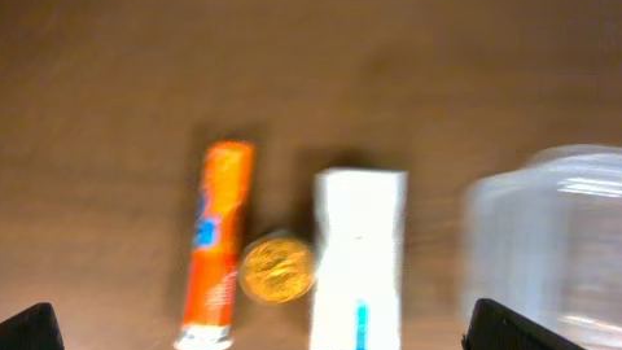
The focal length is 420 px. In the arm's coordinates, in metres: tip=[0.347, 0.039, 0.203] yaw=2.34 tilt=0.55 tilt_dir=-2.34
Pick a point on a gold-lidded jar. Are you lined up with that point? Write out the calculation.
Gold-lidded jar: pixel (276, 276)
Going straight down, the gripper lands at: (272, 256)
Offset right in the image ≈ 0.003 m
Offset up in the image ≈ -0.013 m
Image right, in the arm's axes = (cos(yaw), sin(yaw)) = (cos(2.34), sin(2.34)) = (-0.696, 0.718)
Image up, in the arm's axes = (-sin(yaw), cos(yaw)) = (-0.718, -0.696)
Move = offset right * image right + offset up * image up = 0.003 * (-0.696, 0.718) + (-0.013) * (-0.718, -0.696) = (0.007, 0.011) m
Target = tip + move = (0.347, 0.039) + (0.007, 0.011) = (0.354, 0.050) m
Distance to move = sqrt(0.007^2 + 0.011^2) = 0.013 m
Lined up (within 0.02 m)? 0.013 < 0.02, so yes
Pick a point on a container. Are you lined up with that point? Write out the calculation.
Container: pixel (573, 219)
Going straight down, the gripper lands at: (272, 256)
Offset right in the image ≈ 0.223 m
Offset up in the image ≈ 0.025 m
Image right, in the arm's axes = (cos(yaw), sin(yaw)) = (cos(2.34), sin(2.34)) = (-0.696, 0.718)
Image up, in the arm's axes = (-sin(yaw), cos(yaw)) = (-0.718, -0.696)
Move = offset right * image right + offset up * image up = 0.223 * (-0.696, 0.718) + 0.025 * (-0.718, -0.696) = (-0.173, 0.143) m
Target = tip + move = (0.347, 0.039) + (-0.173, 0.143) = (0.174, 0.182) m
Distance to move = sqrt((-0.173)^2 + 0.143^2) = 0.224 m
Lined up (within 0.02 m)? 0.224 >= 0.02, so no
